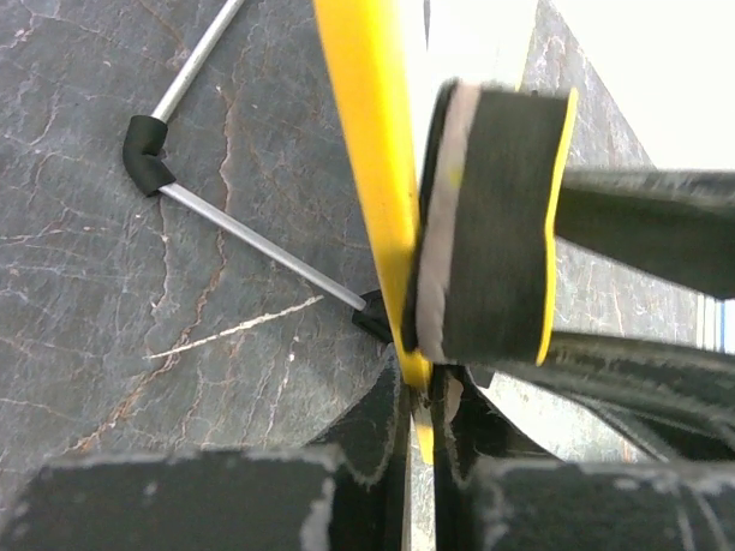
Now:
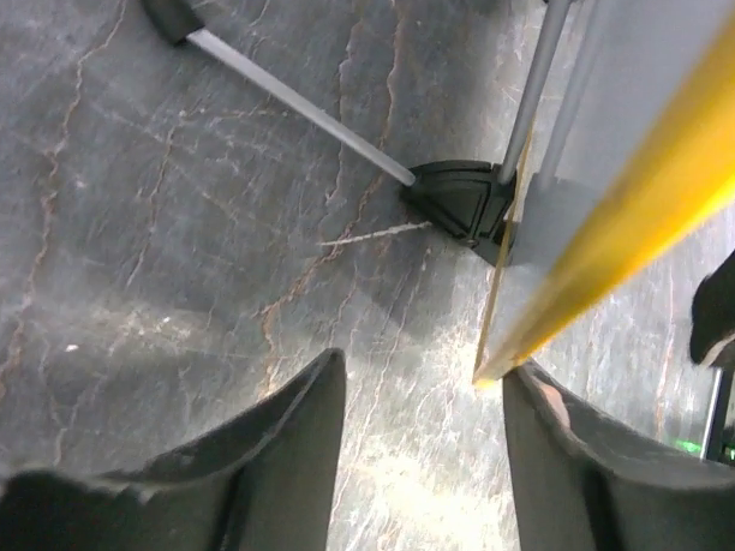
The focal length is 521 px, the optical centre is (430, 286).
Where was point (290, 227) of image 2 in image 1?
[104, 347]
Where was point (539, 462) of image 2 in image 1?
on the gripper
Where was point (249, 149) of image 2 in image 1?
[40, 273]
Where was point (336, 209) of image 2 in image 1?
[167, 316]
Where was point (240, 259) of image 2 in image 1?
[39, 395]
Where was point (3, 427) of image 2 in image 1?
out of view
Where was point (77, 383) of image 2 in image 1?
out of view
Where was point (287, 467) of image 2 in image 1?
on the gripper
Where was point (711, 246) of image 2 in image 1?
hidden
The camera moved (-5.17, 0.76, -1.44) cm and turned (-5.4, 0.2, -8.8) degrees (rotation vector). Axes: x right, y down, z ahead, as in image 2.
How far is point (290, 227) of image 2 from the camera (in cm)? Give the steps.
Same point in image 1: (104, 347)
Lens distortion: small
Without the rotation = (104, 347) rotated by (5.4, -0.2, 8.8) degrees = (100, 247)
Shift in x = 100 - 290 = -190 px
Pixels from centre = 100 - 430 = -330 px
Depth = (focal length × move right - pixels from centre × move ahead) / shift = (521 × (-5.17) - (-330) × (-1.44)) / (-190) = (-2693.57 - 475.2) / (-190) = -3168.77 / (-190) = 16.7 cm
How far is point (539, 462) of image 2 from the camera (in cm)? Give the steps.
Same point in image 1: it moves with the camera, so can't triangulate
Depth by eye ≈ 9.2 cm
